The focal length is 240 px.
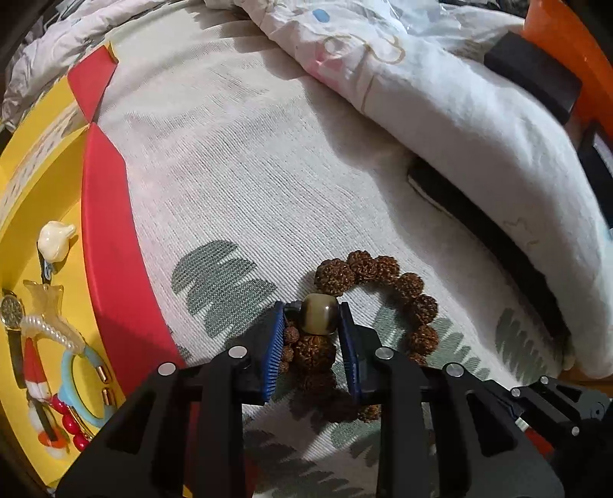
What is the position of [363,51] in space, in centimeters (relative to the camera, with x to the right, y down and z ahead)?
(4.1, -14.7, 12.6)

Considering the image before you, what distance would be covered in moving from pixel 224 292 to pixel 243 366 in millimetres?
60

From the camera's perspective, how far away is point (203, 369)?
64mm

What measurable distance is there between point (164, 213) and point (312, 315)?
0.362 ft

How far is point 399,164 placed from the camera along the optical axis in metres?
0.164

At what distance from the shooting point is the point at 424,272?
0.467ft

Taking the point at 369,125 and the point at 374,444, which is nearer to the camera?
the point at 374,444

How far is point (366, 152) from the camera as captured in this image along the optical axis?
16.2 centimetres

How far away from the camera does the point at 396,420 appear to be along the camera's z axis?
0.042 meters

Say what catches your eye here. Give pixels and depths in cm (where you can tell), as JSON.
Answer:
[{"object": "dark strip", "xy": [497, 237], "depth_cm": 15.9}, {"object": "blue ring", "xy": [82, 387]}, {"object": "pearl strand", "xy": [49, 329]}, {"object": "white quilt", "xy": [459, 114], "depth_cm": 10.4}, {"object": "leaf-patterned cloth", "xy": [229, 184], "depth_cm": 14.0}, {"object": "brown bumpy-bead bracelet", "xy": [418, 307]}]

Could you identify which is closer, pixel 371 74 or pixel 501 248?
pixel 371 74

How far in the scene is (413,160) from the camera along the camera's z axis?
0.167 metres

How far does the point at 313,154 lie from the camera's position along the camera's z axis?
15.5 centimetres

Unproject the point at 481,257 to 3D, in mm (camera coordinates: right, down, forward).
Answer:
(141, 6, 156)

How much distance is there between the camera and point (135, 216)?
127 mm

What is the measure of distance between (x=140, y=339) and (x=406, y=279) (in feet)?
0.469

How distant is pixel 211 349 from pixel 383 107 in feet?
0.612

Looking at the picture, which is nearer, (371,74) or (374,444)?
(374,444)
